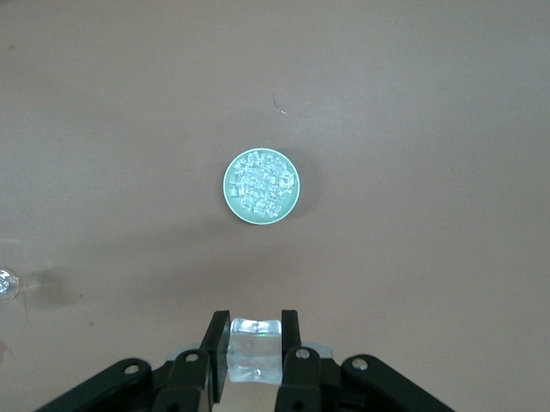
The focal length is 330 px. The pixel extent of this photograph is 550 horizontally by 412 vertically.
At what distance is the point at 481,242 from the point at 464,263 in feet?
0.173

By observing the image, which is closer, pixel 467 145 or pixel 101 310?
pixel 467 145

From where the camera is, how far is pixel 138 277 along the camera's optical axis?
26.21 inches

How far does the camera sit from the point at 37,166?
0.638 meters

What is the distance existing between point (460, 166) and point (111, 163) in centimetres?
66.4

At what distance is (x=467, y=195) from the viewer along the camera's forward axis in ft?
2.068

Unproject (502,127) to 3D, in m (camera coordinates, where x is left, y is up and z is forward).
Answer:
(-0.418, 0.149, 0.611)

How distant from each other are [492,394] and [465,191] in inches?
17.14

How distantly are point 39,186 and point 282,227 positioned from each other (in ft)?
1.575

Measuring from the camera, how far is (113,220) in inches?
25.60

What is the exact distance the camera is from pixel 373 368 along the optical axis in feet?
0.347

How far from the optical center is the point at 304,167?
2.063ft

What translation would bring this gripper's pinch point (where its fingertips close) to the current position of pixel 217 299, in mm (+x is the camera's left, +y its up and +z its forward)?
(108, -125, 506)

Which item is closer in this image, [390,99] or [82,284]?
[390,99]

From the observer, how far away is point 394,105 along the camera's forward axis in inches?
23.99

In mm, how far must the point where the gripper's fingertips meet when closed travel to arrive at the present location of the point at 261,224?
484

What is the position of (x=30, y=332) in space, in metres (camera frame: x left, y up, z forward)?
(0.514, -0.262, 0.687)

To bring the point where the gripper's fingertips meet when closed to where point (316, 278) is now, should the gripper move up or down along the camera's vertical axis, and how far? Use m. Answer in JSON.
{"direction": "down", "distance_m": 0.081}

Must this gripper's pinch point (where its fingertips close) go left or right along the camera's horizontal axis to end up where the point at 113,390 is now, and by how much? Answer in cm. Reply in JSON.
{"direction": "left", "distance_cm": 3.8}

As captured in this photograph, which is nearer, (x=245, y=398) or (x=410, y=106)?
(x=410, y=106)

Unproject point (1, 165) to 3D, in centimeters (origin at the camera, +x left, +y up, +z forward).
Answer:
(53.5, 8.2, 63.9)

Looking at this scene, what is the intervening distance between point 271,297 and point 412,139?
40.8 cm

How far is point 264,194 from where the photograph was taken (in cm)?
60.8

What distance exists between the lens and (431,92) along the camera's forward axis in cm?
60.5

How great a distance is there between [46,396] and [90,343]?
0.533ft
